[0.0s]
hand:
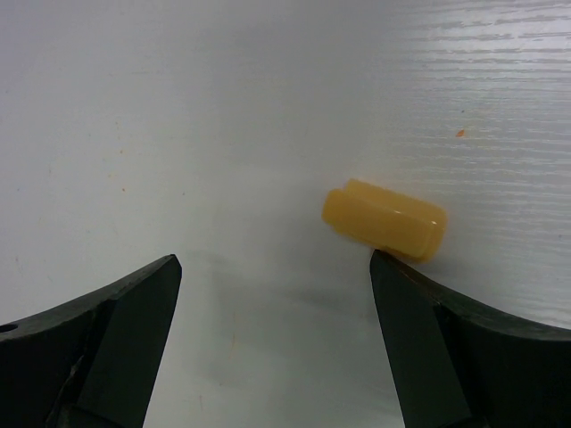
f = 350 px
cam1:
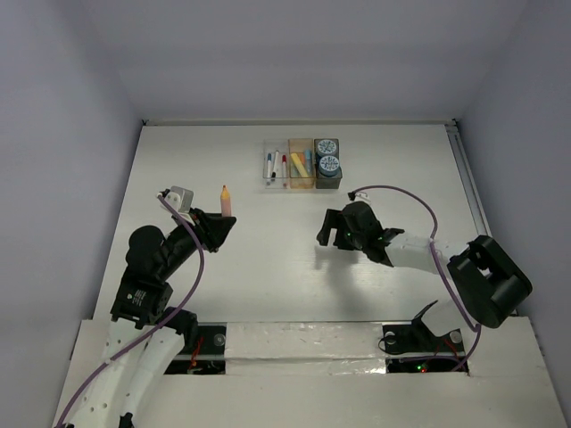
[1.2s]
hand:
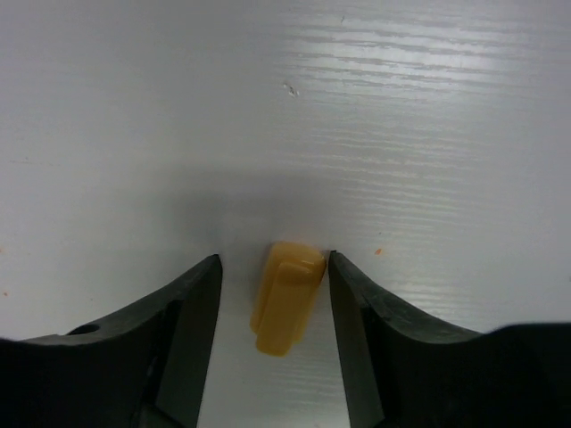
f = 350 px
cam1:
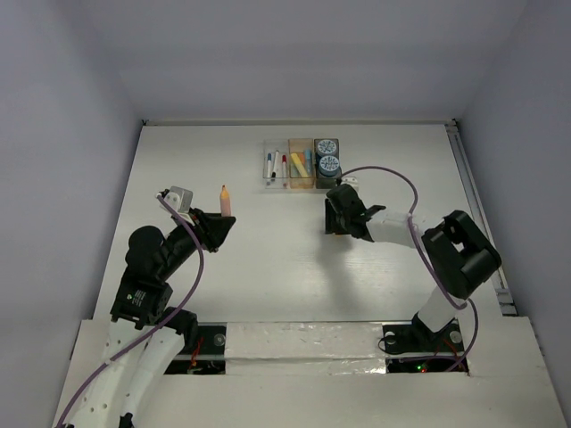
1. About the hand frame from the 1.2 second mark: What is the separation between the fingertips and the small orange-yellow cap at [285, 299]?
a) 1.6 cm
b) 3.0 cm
a)
